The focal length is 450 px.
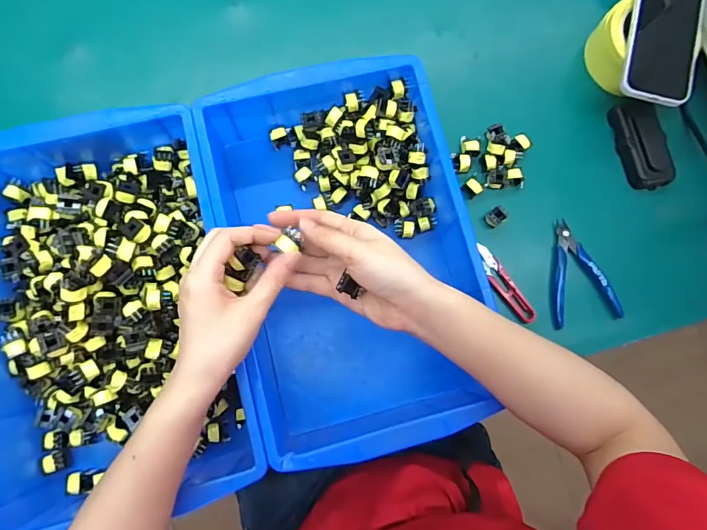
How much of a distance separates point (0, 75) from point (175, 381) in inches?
17.47

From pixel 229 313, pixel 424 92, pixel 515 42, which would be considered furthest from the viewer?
pixel 515 42

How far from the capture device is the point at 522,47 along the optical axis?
0.57 metres

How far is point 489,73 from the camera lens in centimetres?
60.0

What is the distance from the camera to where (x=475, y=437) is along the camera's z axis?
619 millimetres

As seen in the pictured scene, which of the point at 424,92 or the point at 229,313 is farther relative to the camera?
the point at 424,92

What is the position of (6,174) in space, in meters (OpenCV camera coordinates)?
(-0.346, -0.090, 0.457)

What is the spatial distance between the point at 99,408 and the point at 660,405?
1.56m

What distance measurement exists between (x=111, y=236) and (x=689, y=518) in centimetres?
47.1

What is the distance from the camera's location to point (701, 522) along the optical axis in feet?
0.88

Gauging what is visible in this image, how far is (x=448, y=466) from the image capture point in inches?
20.85

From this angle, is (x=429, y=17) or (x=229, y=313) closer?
(x=229, y=313)

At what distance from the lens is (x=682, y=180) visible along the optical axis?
503 millimetres

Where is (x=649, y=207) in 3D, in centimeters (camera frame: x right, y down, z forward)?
(34.6, -6.7, 52.3)

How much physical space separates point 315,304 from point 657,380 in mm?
1309

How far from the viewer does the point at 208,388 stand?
32.7 centimetres

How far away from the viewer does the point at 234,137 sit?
0.51 m

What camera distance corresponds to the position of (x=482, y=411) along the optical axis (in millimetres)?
395

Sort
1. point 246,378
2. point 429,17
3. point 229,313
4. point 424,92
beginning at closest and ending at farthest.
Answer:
point 229,313, point 246,378, point 424,92, point 429,17

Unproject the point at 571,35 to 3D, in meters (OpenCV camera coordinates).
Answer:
(0.265, -0.278, 0.544)

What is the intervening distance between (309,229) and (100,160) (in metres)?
0.27

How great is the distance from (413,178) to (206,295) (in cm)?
25.0

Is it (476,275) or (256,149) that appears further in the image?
(256,149)
